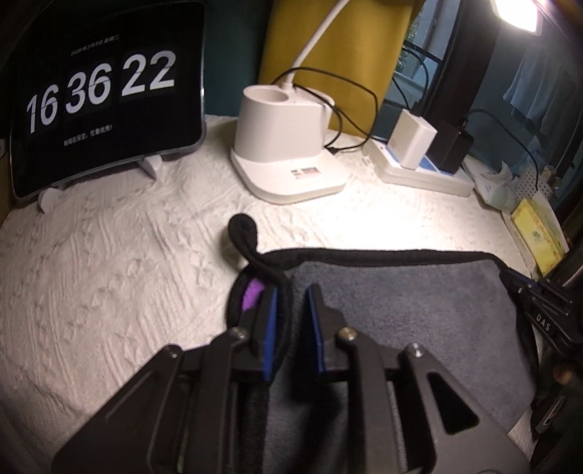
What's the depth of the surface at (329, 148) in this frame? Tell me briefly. The depth is 24.5 cm.
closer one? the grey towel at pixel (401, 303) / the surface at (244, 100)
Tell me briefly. Should be the grey towel at pixel (401, 303).
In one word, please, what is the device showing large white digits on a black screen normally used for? Timekeeping
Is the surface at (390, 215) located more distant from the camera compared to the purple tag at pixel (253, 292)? yes
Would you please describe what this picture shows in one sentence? Black robotic grippers are near a dark grey cloth with black edging on a light textured surface, with a digital display and a white lamp base behind it.
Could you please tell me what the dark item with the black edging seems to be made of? Soft fabric
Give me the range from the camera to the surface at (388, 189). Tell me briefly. Maybe 22.6 cm.
